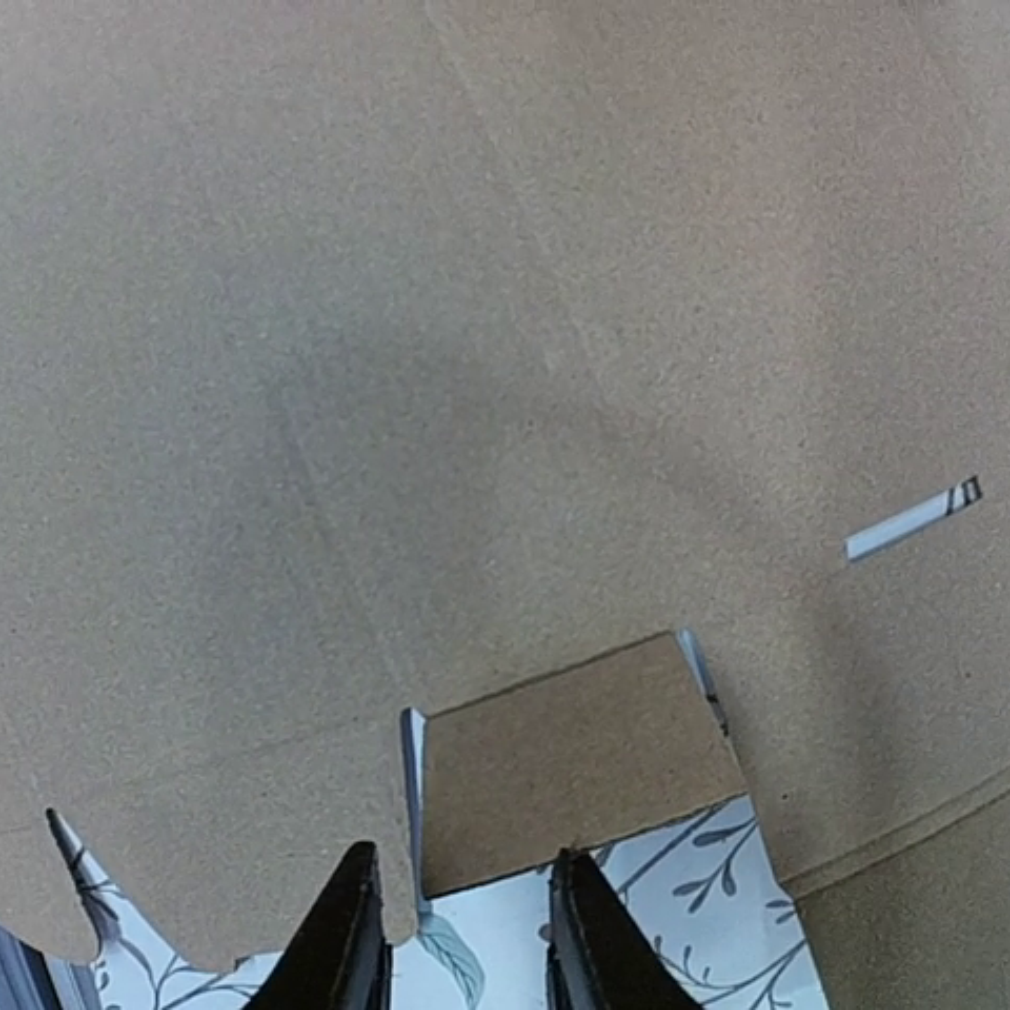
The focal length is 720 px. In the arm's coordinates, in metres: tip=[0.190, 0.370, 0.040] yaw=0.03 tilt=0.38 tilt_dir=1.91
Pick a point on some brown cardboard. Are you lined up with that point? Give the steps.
Brown cardboard: at (609, 748)
Spot straight below the gripper: (464, 871)
Offset right in the image ≈ 0.020 m
Offset up in the image ≈ 0.015 m
Image right, in the arm's axes = (cos(yaw), sin(yaw)) = (cos(0.03), sin(0.03)) = (1.000, 0.030)
Image up, in the arm's axes = (-sin(yaw), cos(yaw)) = (-0.030, 1.000)
Move = offset right × image right + offset up × image up = 0.020 × (1.000, 0.030) + 0.015 × (-0.030, 1.000) = (0.020, 0.016) m
New position = tip + move = (0.190, 0.370) + (0.020, 0.016) = (0.210, 0.386) m
Length of the move = √(0.020² + 0.016²) = 0.026 m
Lined up (within 0.02 m)? 0.026 ≥ 0.02, so no
